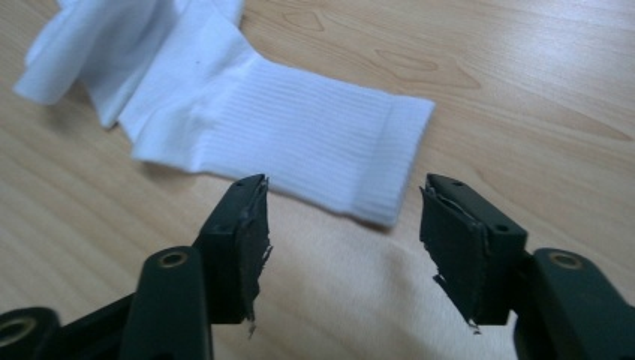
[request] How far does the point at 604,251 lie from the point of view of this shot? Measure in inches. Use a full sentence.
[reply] The z-distance from the camera to the point at 604,251 is 5.3 inches.
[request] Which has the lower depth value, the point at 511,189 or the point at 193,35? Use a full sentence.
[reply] In the comparison between the point at 511,189 and the point at 193,35, the closer to the camera is the point at 511,189.
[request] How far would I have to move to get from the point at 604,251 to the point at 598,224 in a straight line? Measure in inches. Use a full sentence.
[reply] A straight line from the point at 604,251 to the point at 598,224 would be 0.5 inches long.
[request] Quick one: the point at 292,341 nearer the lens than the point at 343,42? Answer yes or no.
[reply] yes
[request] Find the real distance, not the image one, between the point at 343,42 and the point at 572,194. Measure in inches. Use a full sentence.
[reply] A straight line from the point at 343,42 to the point at 572,194 would be 5.7 inches long.
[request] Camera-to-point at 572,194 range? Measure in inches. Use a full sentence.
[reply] The camera is separated from the point at 572,194 by 5.8 inches.
